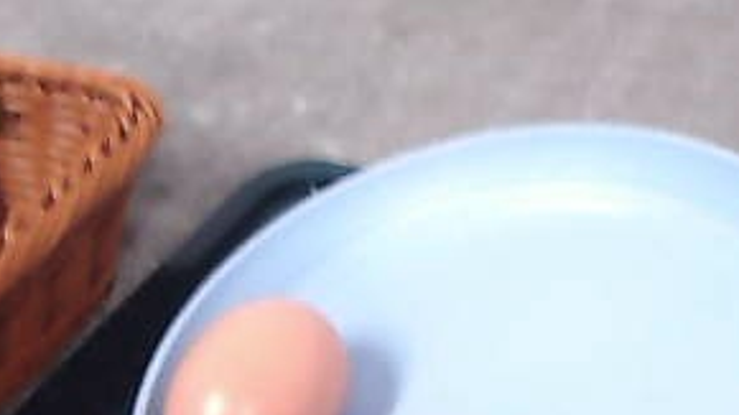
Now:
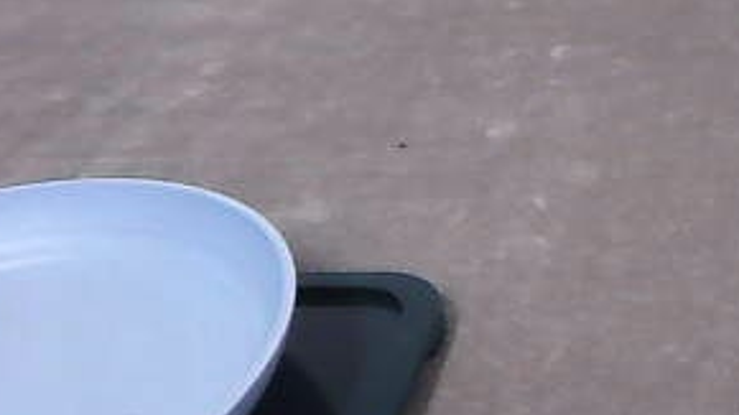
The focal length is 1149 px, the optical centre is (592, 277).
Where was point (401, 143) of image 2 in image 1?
out of view
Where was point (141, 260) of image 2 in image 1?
[679, 229]
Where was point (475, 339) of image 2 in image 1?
out of view
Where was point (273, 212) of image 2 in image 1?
out of view
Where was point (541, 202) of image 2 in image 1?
out of view
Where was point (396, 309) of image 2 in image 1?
out of view
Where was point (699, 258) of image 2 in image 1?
out of view
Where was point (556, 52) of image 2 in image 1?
out of view
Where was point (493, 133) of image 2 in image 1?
out of view
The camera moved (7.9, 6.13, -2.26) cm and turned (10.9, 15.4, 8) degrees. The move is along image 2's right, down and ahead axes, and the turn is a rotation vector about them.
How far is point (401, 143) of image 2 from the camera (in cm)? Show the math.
Match in image 1: out of view, so can't triangulate
Depth ≈ 47.1 cm
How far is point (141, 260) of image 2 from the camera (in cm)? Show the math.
Match in image 1: (679, 229)
Lens distortion: small
Without the rotation = (679, 229) rotated by (-10.9, -15.4, -8) degrees = (374, 461)
Shift in x = 374 - 141 = 233 px
Pixels from centre = 374 - 592 = -218 px
Depth = (focal length · move right - pixels from centre · move ahead) / shift = (1149 · 7.9 - (-218) · (-2.26)) / 233 = (9077.1 - 492.68) / 233 = 8584.42 / 233 = 36.8 cm
